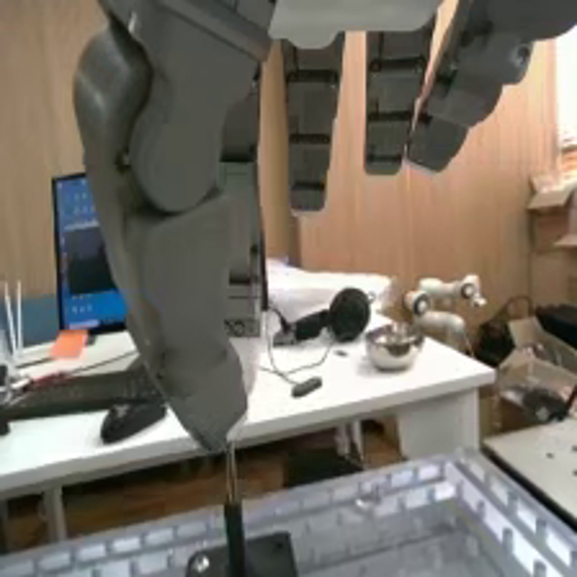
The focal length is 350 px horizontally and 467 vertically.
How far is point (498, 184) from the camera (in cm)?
274.6
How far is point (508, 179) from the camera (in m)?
2.764
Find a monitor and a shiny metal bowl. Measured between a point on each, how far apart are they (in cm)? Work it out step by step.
Monitor: pixel (88, 297), depth ≈ 90.1 cm
Shiny metal bowl: pixel (395, 346), depth ≈ 68.4 cm
Gap in the image plane ≈ 72.6 cm
Depth gap = 90.1 - 68.4 = 21.7 cm
Straight-line distance = √(gap in the image plane² + depth gap²) = √(72.6² + 21.7²) = 75.8 cm
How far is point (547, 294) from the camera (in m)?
2.739
